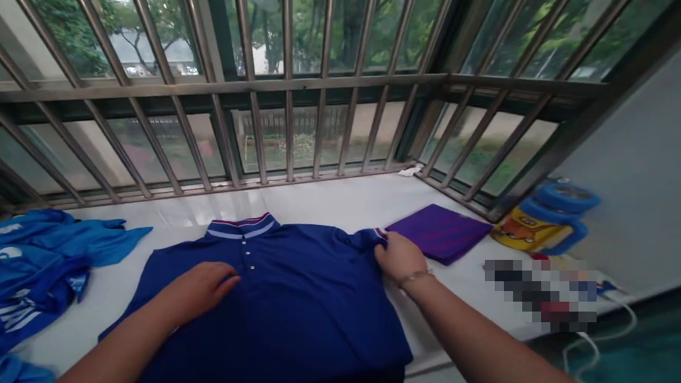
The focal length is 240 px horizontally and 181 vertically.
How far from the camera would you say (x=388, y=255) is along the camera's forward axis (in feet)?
1.594

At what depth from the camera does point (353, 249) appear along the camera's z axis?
605 mm

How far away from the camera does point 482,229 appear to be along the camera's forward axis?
2.369 feet

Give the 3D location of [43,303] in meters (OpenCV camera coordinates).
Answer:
(-0.556, 0.281, 0.326)

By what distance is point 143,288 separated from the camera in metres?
0.414

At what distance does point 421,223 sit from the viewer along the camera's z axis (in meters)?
0.692

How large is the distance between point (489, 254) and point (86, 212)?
1.183 m

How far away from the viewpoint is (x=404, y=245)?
493 millimetres

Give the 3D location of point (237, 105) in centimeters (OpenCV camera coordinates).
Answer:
(-30.3, -33.5, 65.1)

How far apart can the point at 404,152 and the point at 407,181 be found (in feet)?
0.734

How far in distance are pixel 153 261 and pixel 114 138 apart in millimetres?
449

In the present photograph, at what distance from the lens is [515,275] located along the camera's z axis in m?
0.603

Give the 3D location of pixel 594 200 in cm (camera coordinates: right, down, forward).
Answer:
(50.7, 2.7, 61.5)

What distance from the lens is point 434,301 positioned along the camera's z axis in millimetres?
396

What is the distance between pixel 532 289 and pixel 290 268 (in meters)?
0.507

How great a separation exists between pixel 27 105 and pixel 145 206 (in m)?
0.448

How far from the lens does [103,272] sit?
0.443 m
